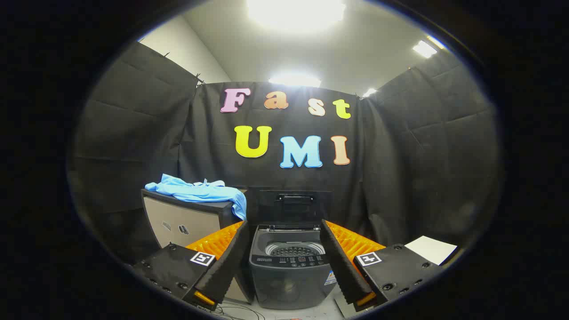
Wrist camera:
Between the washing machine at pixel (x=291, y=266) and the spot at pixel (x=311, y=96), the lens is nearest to the washing machine at pixel (x=291, y=266).
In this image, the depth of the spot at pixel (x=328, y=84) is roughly 262 centimeters.
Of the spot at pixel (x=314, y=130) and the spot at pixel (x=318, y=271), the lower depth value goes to the spot at pixel (x=318, y=271).
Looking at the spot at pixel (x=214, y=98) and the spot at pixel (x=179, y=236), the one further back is the spot at pixel (x=214, y=98).
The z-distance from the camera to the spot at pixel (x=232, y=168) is 113 centimeters.
